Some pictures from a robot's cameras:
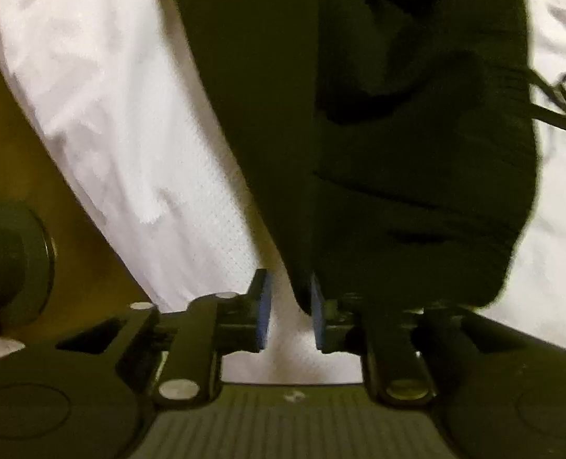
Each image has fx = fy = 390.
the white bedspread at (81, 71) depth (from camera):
0.23 metres
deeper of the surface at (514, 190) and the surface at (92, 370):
the surface at (514, 190)
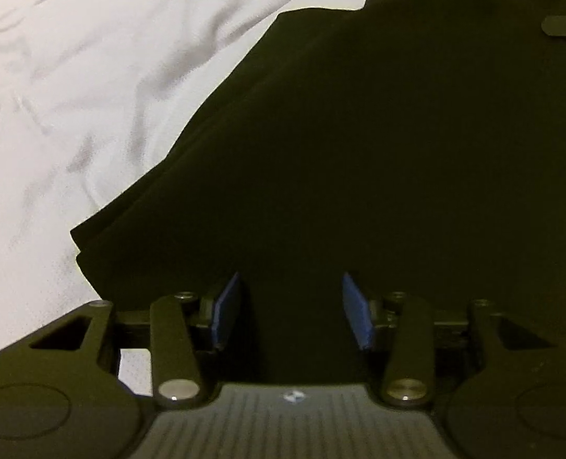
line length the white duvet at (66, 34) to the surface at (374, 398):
0.40 metres
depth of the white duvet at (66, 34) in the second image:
0.31 metres
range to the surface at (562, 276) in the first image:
0.22 metres
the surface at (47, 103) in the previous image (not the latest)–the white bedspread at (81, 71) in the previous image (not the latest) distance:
0.04 metres
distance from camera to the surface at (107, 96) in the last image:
0.26 metres
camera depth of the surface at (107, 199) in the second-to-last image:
0.23 metres
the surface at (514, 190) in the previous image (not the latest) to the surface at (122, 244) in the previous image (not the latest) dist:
0.26 metres
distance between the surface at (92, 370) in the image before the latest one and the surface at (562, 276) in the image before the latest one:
0.28 metres
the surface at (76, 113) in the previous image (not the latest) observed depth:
0.23 metres
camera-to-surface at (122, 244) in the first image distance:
0.24 metres
